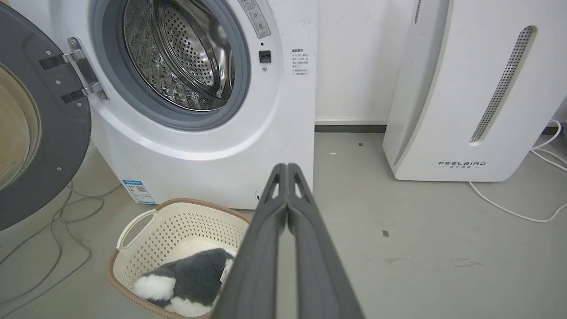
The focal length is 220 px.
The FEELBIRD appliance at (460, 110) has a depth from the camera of 57.0 centimeters.
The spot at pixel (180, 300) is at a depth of 43.8 centimeters.
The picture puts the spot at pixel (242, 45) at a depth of 41.5 centimeters.
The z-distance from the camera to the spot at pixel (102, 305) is 53.2 centimeters.
